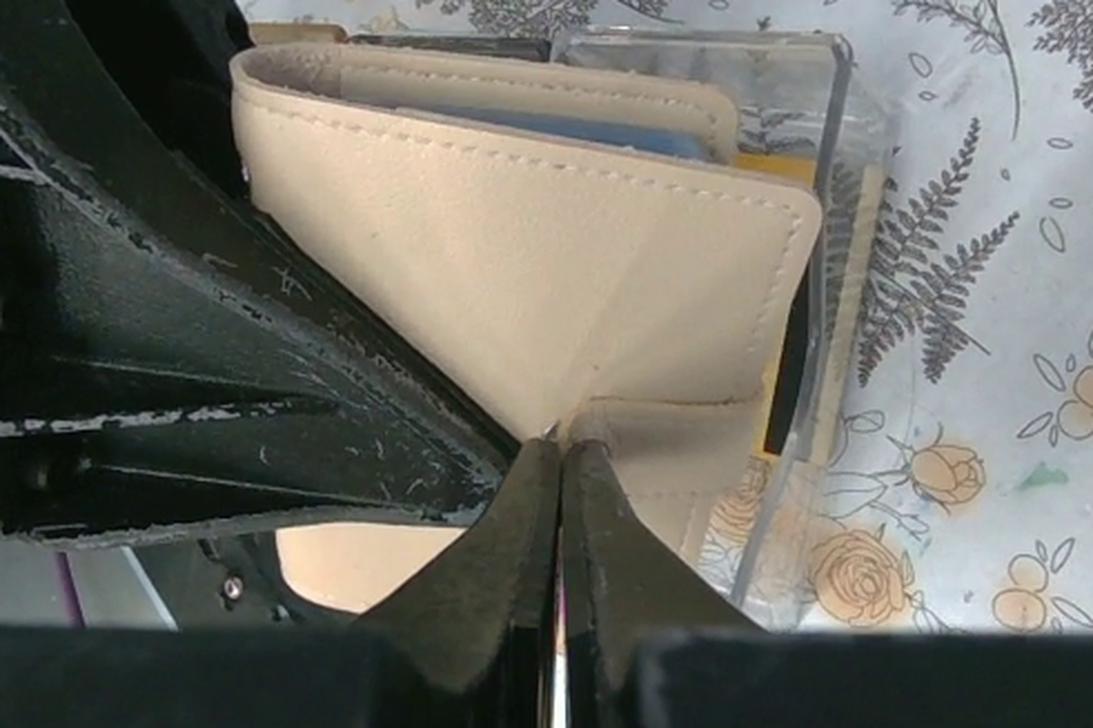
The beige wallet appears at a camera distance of 13.2 centimetres.
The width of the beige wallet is 5.0 centimetres.
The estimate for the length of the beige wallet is 7.9 centimetres.
